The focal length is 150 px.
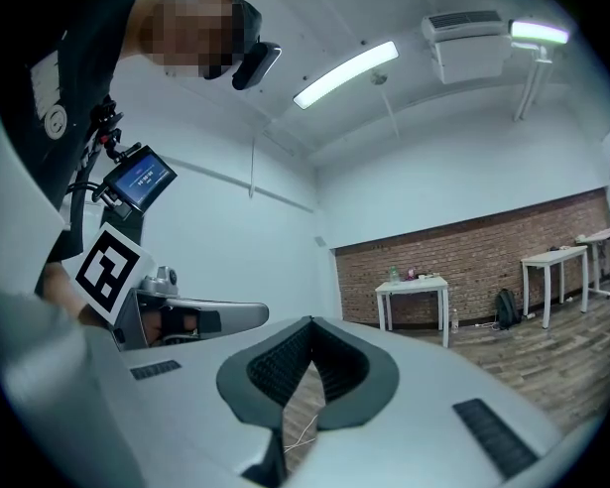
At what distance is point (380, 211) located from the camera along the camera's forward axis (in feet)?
7.027

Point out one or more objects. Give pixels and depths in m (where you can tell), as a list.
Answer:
- dark bag [505, 307]
- white table [412, 286]: 1.473 m

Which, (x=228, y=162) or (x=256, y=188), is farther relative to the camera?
(x=256, y=188)

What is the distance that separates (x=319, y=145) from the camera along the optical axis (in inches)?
96.48

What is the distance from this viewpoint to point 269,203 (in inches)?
77.29

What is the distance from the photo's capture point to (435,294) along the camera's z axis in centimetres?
162.0

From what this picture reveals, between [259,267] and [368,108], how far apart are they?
9.291 ft

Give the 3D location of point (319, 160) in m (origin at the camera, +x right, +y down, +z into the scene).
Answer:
(0.292, -1.691, 2.757)

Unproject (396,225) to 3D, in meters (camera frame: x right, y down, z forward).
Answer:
(1.340, -0.268, 1.972)

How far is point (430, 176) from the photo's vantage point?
165.1 centimetres

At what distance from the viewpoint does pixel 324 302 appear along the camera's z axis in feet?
8.218

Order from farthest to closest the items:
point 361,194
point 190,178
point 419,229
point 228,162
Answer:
point 361,194
point 419,229
point 228,162
point 190,178

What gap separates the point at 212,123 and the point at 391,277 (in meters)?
2.998

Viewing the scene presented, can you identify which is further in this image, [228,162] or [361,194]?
[361,194]

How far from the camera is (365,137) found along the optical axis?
216.7 centimetres

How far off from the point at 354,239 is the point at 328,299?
1.136 m

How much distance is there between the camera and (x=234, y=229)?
1.542 m

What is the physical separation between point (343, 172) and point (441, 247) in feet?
6.843
